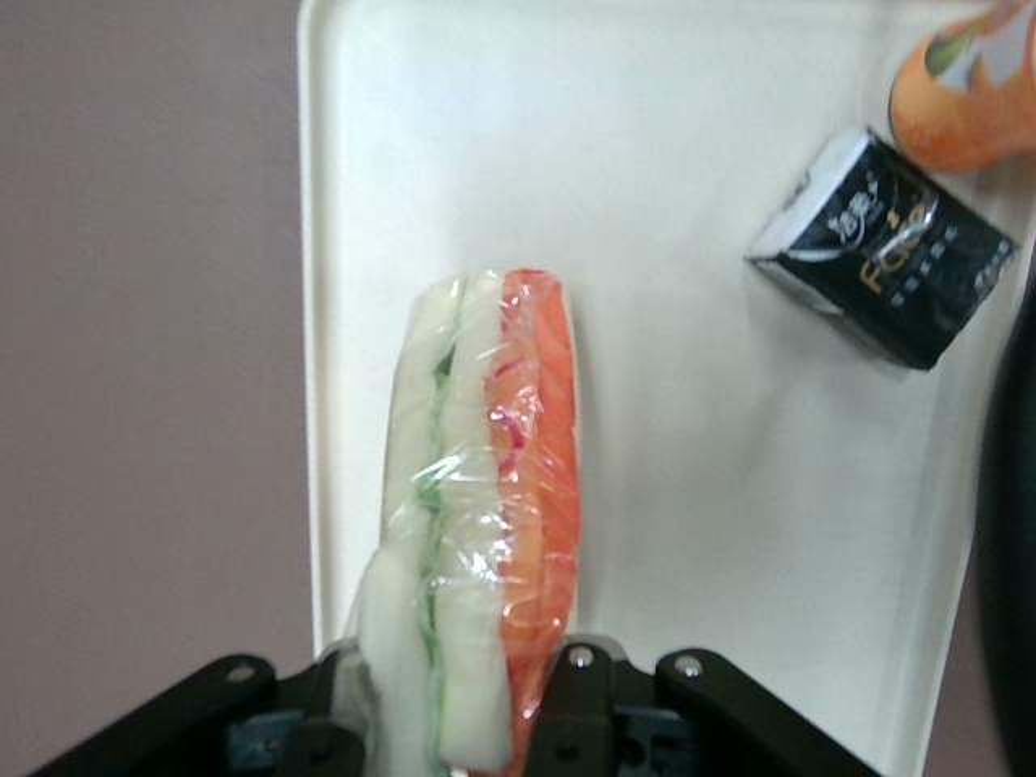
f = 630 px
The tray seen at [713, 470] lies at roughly 24.9 cm from the camera.
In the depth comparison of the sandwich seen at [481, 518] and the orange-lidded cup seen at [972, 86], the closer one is the sandwich.
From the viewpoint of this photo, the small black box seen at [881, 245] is 20.3 cm away.
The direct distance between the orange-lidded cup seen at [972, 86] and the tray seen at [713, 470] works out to 15.3 cm.
